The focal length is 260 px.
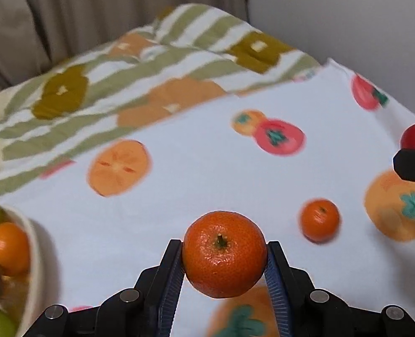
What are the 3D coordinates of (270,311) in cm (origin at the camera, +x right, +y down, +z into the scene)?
(4.8, 11.3, 17.7)

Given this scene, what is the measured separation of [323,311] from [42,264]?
0.258 meters

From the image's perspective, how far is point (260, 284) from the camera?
0.634 ft

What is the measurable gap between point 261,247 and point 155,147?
233mm

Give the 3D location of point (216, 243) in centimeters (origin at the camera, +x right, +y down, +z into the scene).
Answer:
(0.4, 2.9, 9.8)

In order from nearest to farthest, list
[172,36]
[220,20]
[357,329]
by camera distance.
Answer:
[357,329], [220,20], [172,36]

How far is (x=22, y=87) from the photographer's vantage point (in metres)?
0.851

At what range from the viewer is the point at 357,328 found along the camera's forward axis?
0.191ft

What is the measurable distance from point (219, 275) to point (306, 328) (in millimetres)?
41

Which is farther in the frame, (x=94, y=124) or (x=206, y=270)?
(x=94, y=124)

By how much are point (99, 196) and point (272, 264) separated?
0.764 feet

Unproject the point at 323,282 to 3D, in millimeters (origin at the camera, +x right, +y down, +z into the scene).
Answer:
(96, 95, 184)

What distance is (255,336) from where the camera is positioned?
16.6 cm

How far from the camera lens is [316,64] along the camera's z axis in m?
0.619

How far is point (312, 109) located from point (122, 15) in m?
1.144

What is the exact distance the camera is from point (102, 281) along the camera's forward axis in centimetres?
21.1

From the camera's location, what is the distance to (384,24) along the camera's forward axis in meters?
0.557

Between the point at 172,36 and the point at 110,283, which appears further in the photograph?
the point at 172,36

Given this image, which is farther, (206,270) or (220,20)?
(220,20)

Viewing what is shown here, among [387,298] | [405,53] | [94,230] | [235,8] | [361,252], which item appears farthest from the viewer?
[235,8]

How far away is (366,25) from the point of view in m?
0.622

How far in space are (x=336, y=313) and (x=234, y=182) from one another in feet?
0.670

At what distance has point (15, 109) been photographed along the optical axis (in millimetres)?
843
